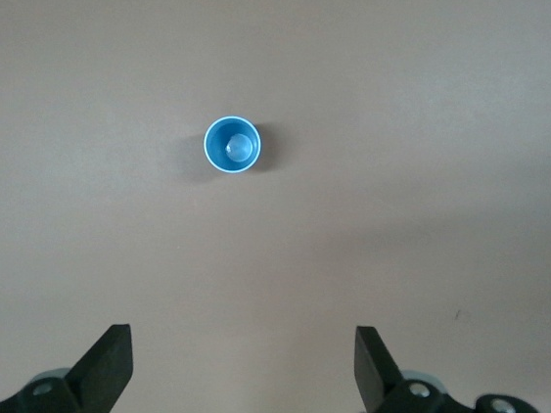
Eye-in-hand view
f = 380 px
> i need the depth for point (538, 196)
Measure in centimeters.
64.7
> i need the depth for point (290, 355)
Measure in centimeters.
66.5
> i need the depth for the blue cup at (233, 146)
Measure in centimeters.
61.0
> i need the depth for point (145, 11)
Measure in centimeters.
59.7
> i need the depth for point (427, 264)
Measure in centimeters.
65.4
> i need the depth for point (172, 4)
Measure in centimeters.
59.8
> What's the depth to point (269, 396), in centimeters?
67.2
